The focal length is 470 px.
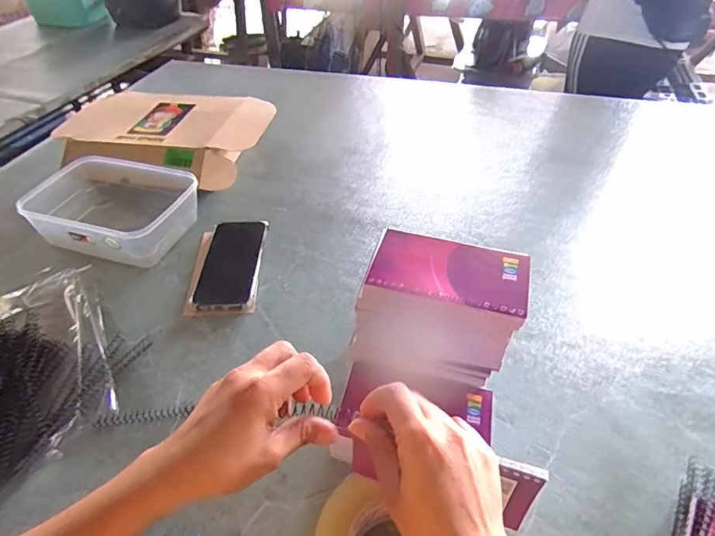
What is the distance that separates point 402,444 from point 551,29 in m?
2.796

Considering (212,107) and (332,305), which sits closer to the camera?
(332,305)

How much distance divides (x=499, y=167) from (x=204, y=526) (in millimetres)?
703

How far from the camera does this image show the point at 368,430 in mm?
317

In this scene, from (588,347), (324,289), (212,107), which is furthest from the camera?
(212,107)

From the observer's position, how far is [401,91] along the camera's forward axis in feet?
3.673

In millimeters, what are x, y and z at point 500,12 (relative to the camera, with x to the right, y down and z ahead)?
(572, -1030, 1930)

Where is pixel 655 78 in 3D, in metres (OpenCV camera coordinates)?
(0.984, -0.630, 1.628)

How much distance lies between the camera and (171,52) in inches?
78.28

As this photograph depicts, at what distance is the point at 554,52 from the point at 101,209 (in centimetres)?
247.3

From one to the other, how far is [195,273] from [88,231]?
158 mm

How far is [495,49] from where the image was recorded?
219.4 cm

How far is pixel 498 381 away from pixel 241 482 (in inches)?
12.32

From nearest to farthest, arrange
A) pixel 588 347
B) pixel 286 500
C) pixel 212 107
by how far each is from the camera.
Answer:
pixel 286 500 < pixel 588 347 < pixel 212 107

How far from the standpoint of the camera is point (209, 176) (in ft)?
2.494

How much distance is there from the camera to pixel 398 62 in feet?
6.788

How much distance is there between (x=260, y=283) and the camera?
61.9cm

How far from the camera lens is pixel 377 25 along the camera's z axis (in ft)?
6.329

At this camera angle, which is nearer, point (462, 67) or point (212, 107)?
point (212, 107)

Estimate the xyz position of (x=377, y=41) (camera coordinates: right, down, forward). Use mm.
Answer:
(81, -956, 1975)

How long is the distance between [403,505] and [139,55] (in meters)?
2.064

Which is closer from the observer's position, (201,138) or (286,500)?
(286,500)

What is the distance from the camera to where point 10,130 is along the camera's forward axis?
4.866 feet
